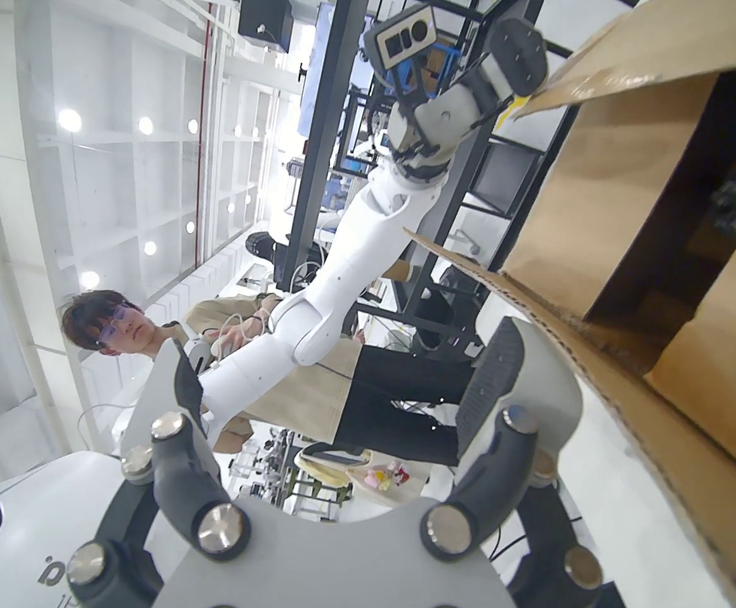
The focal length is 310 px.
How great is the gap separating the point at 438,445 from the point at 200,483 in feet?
3.682

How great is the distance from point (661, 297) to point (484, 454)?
0.790 feet

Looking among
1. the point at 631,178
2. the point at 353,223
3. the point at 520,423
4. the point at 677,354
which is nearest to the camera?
the point at 520,423

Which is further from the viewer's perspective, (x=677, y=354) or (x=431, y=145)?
(x=431, y=145)

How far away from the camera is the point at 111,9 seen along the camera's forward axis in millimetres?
2591

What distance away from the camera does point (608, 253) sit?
21.5 cm

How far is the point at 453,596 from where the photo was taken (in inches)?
1.96

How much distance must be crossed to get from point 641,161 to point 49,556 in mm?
550

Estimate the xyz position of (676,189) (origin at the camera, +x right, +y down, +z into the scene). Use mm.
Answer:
(194, -72, 188)

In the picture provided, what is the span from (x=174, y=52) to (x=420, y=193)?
16.763 feet

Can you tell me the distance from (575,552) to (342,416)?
1021 millimetres

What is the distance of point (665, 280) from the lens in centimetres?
21.6

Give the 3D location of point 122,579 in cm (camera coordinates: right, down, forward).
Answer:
(-4.7, 5.3, 5.2)

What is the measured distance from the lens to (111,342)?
3.197 ft

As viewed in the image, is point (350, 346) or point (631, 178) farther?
point (350, 346)

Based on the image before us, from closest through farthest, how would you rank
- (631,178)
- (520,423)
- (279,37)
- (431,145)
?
(520,423) → (631,178) → (431,145) → (279,37)

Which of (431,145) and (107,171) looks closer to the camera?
(431,145)

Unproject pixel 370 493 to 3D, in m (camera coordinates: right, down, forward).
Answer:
(0.009, 0.912, 1.432)

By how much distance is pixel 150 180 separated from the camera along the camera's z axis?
3.919 m

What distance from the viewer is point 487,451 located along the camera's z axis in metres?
0.071

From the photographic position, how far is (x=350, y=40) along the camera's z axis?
0.652 m

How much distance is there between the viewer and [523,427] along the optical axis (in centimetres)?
7.3

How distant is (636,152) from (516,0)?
2.072ft
